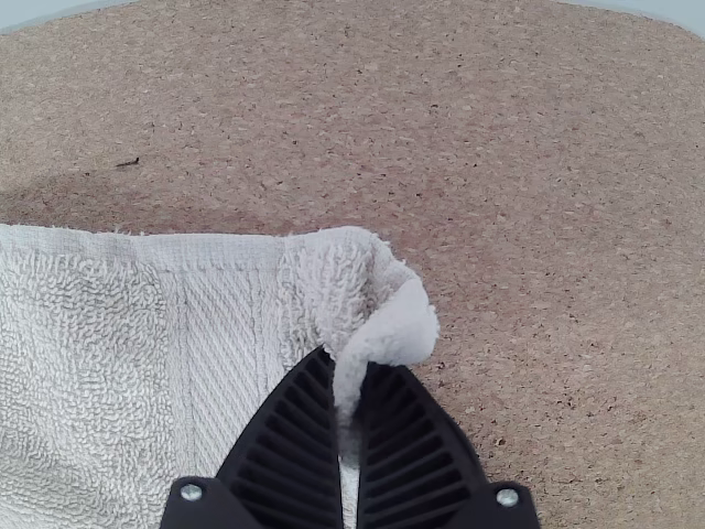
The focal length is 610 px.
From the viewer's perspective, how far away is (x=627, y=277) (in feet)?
0.41

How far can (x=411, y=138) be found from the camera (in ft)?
0.42

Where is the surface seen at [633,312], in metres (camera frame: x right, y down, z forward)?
(0.063, 0.008, 0.126)

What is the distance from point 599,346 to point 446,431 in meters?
0.04

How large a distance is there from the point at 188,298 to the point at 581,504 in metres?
0.10

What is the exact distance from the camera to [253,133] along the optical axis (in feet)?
0.43

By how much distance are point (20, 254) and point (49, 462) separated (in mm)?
51

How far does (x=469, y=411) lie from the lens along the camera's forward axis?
4.90 inches

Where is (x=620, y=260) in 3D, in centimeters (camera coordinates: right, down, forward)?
(5.9, -0.4, 12.7)

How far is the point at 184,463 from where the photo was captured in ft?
0.41

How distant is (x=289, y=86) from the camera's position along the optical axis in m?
0.13

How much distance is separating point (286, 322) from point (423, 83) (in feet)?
0.20

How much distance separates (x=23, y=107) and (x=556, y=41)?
0.14 meters

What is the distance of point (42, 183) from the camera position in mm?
132

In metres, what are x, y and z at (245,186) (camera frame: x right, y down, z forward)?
(-0.025, -0.020, 0.130)

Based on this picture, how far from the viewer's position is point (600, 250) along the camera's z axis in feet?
0.42

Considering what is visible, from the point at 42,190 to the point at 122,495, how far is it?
0.254 feet

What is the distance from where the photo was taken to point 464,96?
5.12 inches
